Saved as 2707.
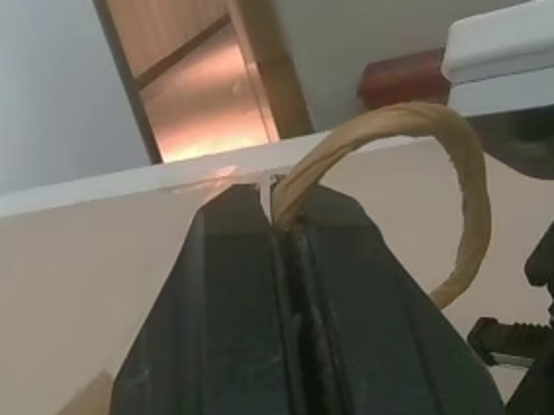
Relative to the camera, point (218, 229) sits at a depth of 8 centimeters.
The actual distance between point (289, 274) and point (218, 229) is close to 1 centimeter.
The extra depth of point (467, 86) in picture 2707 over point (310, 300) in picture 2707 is 9 centimeters.
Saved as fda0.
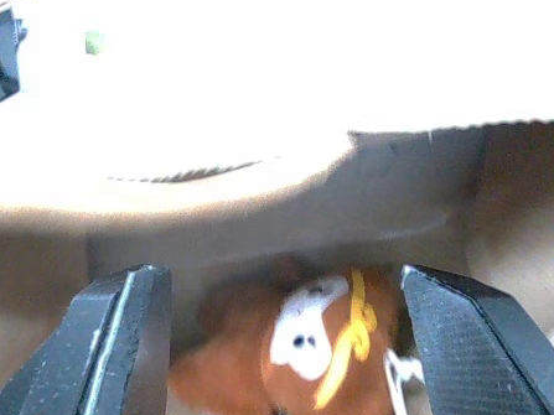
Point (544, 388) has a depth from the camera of 6 centimeters.
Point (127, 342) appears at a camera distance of 7 centimeters.
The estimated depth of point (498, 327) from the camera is 7 centimeters.
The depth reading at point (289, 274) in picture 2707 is 8 centimeters.
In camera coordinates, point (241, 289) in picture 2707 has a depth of 7 centimeters.
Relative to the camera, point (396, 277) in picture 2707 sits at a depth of 7 centimeters.
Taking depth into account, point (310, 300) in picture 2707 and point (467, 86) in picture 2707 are 10 centimeters apart.
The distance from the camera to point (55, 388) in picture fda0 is 6 centimeters.
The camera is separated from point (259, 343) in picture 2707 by 7 centimeters.
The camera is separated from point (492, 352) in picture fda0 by 7 centimeters.
